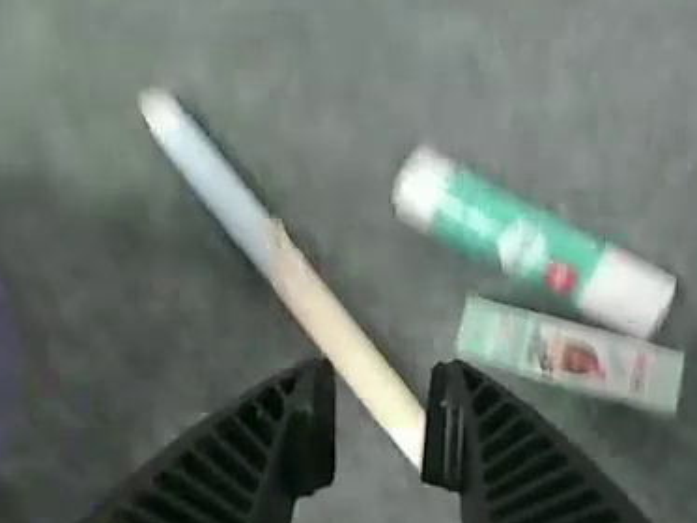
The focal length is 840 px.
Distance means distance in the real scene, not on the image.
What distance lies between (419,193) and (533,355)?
0.06 m

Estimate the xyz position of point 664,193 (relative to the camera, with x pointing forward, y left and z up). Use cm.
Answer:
(25.3, -9.7, 2.1)

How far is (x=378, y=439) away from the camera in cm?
23.2

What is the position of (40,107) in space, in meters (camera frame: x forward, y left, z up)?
(0.280, 0.099, 0.050)

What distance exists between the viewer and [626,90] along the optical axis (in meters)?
0.27

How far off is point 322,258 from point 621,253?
89mm

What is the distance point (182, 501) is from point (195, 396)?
143mm

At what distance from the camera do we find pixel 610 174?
0.840 ft

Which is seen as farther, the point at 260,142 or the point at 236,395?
the point at 260,142

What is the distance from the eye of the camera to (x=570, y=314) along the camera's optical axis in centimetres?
24.1

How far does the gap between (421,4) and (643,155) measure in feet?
0.30

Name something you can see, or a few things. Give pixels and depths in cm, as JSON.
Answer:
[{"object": "green glue stick", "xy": [529, 243], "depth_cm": 23.2}, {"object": "small green eraser", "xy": [570, 353], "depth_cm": 22.2}]

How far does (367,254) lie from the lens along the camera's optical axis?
0.827ft

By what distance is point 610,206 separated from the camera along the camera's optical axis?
9.93 inches

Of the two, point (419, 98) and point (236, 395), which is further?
point (419, 98)

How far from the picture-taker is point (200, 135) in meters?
0.27

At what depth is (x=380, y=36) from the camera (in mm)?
282

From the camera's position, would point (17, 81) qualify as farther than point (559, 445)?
Yes
